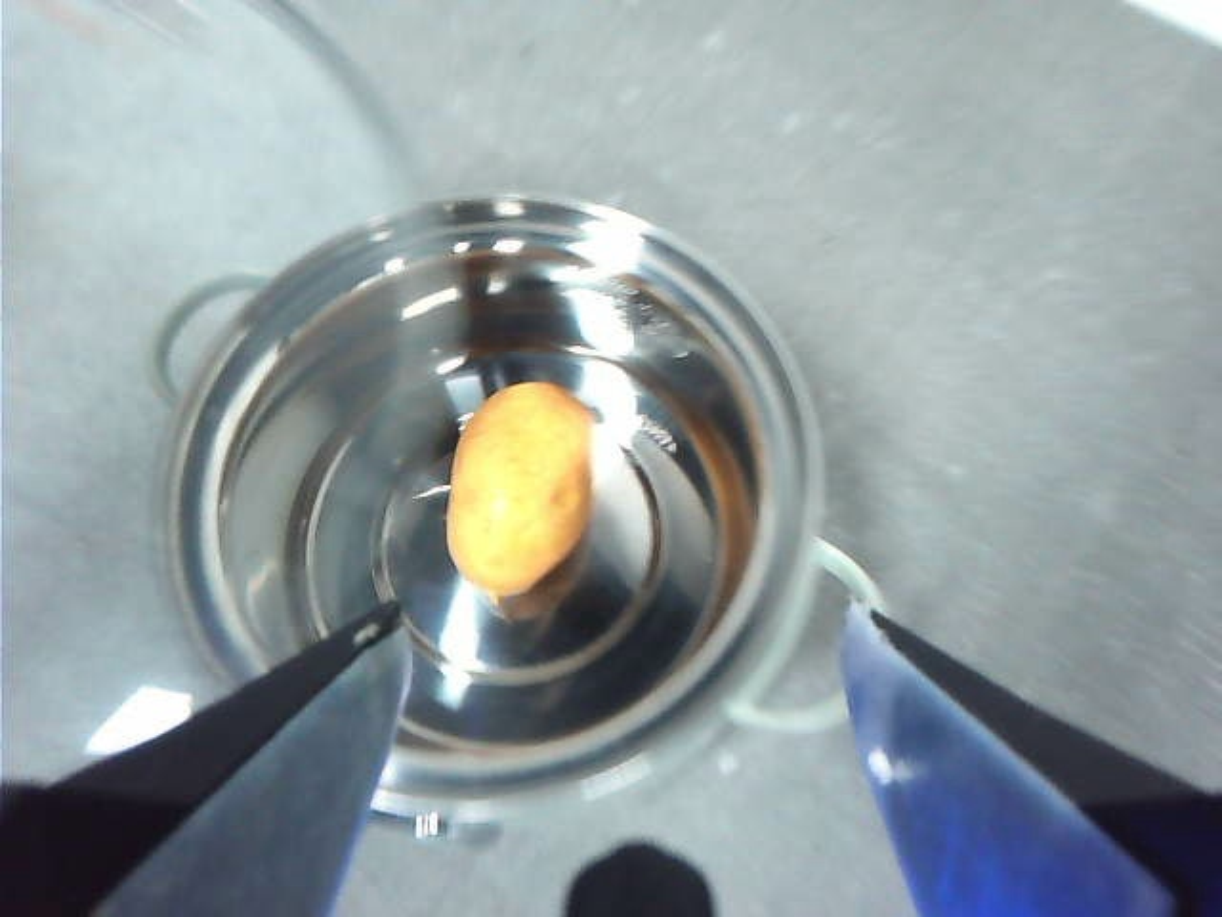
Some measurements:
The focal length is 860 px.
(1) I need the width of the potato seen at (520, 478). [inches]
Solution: 2.2 inches
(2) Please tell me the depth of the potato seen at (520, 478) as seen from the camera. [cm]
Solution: 33.4 centimeters
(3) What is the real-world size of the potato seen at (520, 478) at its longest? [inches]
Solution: 3.4 inches
